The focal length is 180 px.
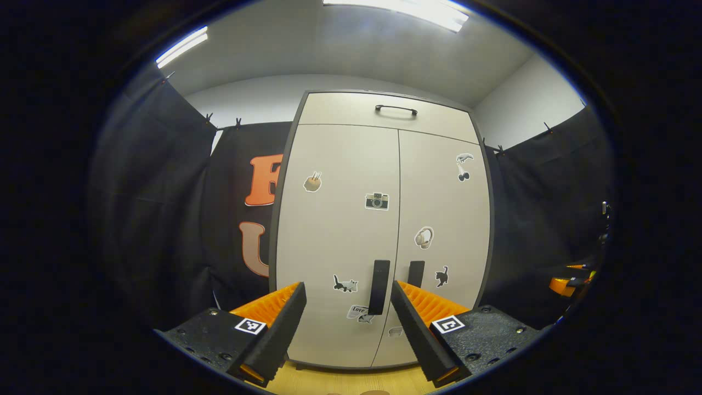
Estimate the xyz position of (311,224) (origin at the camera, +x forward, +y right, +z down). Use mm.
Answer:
(334, -77, 56)

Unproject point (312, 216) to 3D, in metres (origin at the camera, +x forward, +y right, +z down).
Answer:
(0.338, -0.074, 0.038)

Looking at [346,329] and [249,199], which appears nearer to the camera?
[346,329]

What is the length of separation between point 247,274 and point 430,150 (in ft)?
3.32

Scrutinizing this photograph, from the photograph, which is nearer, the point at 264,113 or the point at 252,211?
the point at 252,211

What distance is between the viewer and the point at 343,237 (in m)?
0.33

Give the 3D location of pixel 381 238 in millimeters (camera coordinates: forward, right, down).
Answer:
(328, 60, 87)

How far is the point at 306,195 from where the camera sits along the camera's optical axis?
348mm

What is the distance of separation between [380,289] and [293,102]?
1.42 m

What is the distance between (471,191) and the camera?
0.35 meters

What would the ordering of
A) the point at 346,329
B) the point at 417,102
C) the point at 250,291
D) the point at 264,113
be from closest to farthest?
the point at 346,329
the point at 417,102
the point at 250,291
the point at 264,113

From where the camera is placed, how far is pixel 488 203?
346mm

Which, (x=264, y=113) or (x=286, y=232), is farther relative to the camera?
(x=264, y=113)

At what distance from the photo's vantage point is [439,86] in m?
1.43

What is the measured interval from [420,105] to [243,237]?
1.00m

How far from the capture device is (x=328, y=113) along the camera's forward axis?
0.40m

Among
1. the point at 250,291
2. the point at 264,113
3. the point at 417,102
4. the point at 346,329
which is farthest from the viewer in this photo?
the point at 264,113

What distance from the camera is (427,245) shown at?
0.32 metres

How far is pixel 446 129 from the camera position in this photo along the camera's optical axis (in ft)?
1.29

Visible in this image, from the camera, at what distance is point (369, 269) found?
1.035 ft

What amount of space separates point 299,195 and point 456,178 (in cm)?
36.0

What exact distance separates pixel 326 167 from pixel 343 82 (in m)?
1.72

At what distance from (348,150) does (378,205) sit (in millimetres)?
151
